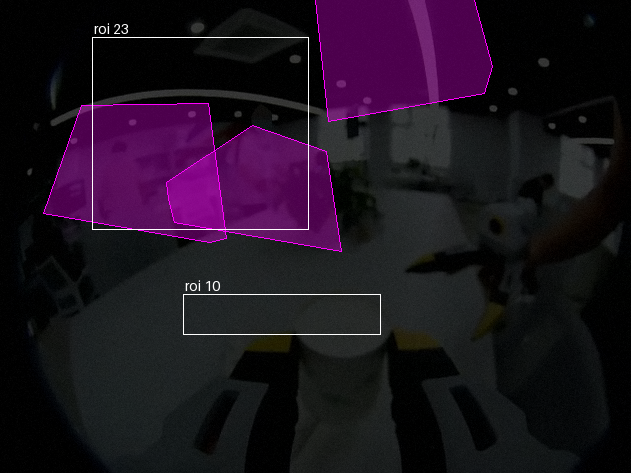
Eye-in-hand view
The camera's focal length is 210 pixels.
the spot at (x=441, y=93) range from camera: 3.458 m
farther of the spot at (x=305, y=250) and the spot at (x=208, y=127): the spot at (x=208, y=127)
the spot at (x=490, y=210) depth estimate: 0.226 m
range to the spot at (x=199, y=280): 0.573 m
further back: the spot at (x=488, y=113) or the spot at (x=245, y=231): the spot at (x=488, y=113)
